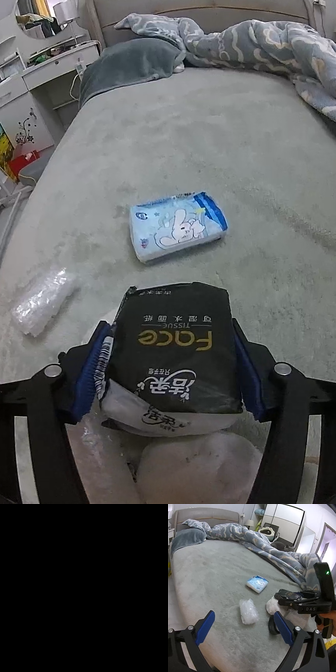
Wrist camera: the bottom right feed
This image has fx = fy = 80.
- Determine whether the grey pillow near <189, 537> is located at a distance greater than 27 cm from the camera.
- Yep
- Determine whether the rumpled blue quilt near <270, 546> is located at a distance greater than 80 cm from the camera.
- Nope
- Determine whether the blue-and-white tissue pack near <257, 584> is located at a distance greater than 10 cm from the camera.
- Yep
